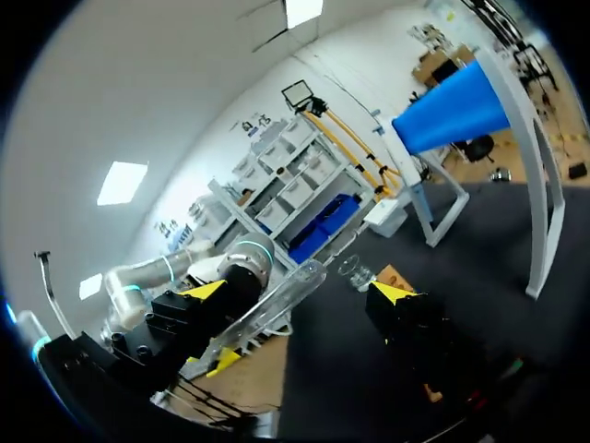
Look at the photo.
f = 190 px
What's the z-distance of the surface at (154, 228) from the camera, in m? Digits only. 2.51
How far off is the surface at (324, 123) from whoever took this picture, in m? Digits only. 2.25
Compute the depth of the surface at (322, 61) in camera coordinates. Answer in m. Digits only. 2.19
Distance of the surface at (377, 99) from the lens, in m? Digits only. 2.24
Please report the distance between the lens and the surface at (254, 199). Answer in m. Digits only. 2.07
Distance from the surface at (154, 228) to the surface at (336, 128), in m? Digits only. 3.11
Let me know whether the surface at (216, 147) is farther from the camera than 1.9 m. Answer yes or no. Yes
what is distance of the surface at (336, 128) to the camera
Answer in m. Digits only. 2.25
